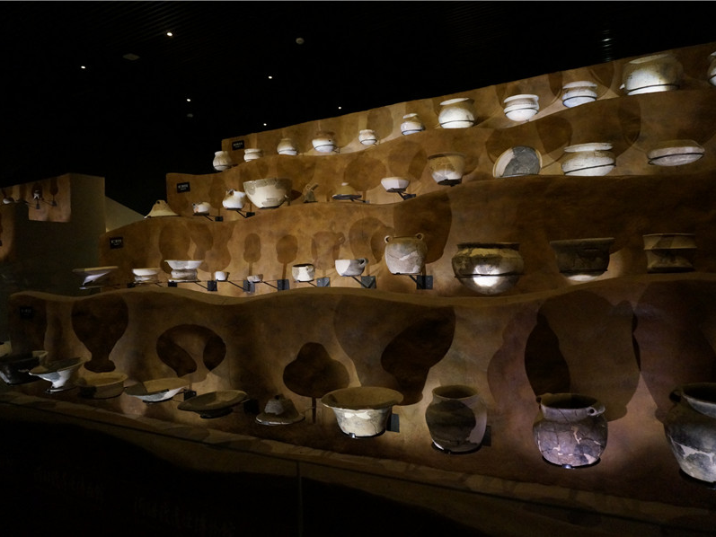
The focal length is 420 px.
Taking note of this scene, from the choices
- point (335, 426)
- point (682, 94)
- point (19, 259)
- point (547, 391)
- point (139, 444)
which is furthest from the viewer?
point (19, 259)

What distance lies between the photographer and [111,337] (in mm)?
3139

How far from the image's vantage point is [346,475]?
4.18ft

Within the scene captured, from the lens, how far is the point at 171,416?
9.69 feet

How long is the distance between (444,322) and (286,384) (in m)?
1.04

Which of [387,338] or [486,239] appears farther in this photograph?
[486,239]

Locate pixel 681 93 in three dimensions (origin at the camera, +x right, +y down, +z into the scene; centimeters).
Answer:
(218, -118, 293)

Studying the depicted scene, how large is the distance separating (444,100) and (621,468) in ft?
13.0

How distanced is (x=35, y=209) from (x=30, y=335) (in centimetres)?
362

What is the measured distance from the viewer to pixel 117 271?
4.32 m

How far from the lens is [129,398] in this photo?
3.11 m

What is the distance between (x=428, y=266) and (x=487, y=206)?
0.58 m

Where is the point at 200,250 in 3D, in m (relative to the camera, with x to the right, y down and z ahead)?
(-1.68, -0.19, 4.48)

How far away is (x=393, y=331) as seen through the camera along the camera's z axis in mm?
2302

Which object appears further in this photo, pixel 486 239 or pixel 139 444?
pixel 486 239

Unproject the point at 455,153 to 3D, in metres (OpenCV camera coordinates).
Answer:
(0.73, -0.87, 3.21)

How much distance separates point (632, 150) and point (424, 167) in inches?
64.1

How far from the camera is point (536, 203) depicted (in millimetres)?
2698

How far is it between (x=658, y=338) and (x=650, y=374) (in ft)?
0.54

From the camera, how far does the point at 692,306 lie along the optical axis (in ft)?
6.07

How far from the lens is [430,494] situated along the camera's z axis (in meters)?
1.24

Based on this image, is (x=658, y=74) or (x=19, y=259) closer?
(x=658, y=74)

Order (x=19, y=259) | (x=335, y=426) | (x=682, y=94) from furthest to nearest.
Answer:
(x=19, y=259) → (x=682, y=94) → (x=335, y=426)
